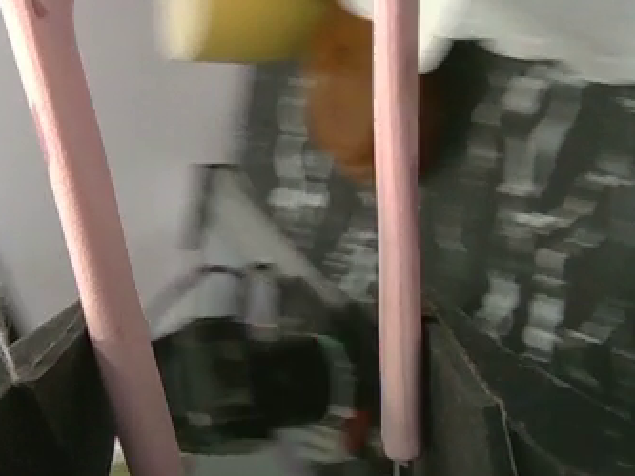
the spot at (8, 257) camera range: 31 in
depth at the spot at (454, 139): 19 in
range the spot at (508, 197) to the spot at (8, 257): 20 in
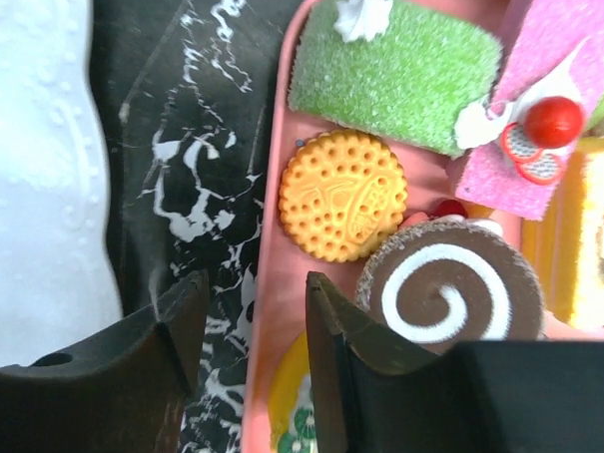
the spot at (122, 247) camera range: 7 in
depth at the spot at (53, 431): 2 in
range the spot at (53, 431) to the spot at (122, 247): 5 in
